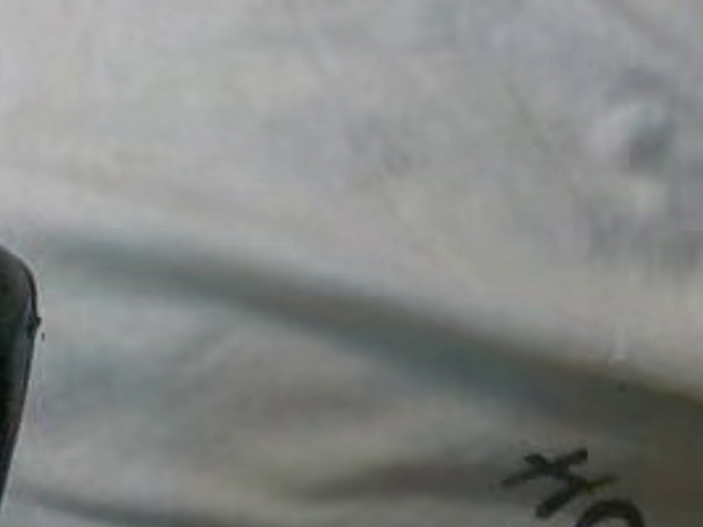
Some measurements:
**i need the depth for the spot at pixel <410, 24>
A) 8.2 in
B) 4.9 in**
A) 8.2 in

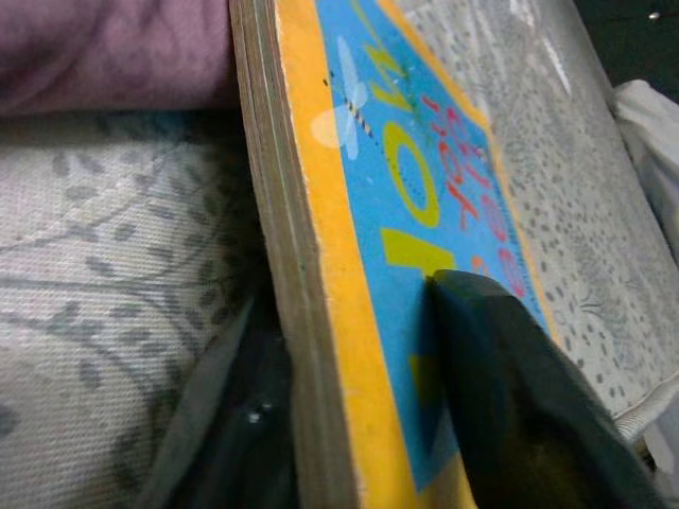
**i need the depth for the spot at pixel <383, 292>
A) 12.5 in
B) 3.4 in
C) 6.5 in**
B) 3.4 in

